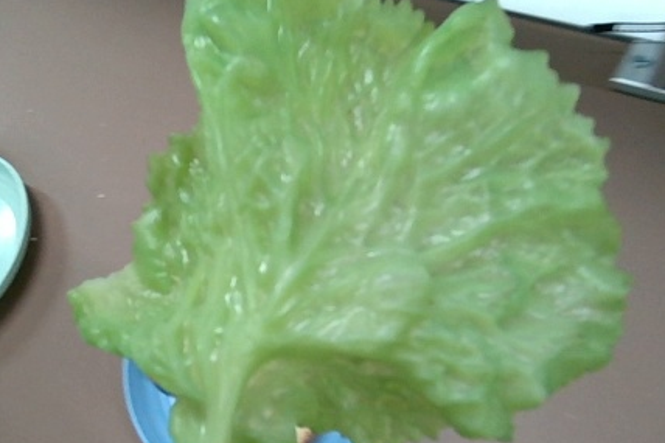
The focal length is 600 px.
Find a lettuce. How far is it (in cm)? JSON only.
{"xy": [376, 238], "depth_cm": 12.3}
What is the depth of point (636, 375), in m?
0.353
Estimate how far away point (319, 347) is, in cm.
12.4
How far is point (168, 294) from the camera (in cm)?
13.0
